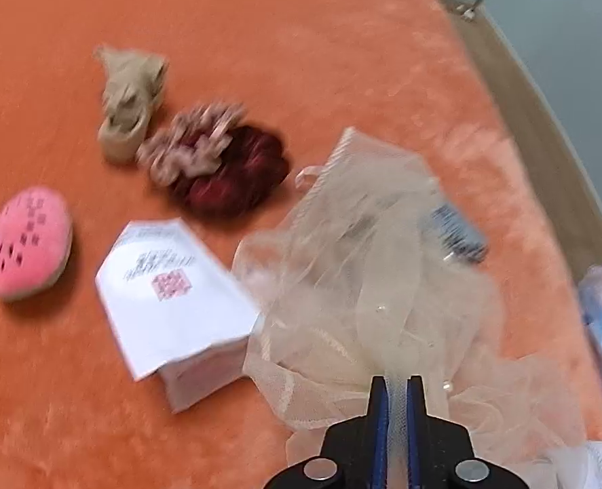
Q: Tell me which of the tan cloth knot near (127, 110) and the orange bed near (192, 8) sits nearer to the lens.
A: The tan cloth knot
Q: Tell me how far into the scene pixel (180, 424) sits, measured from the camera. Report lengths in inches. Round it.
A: 7 in
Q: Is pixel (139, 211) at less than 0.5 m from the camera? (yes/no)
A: Yes
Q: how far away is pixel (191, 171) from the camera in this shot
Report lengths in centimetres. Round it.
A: 24 cm
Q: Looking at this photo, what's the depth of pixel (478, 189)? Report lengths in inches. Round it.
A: 13 in
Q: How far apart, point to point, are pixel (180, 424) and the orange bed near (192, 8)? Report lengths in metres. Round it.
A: 0.41 m
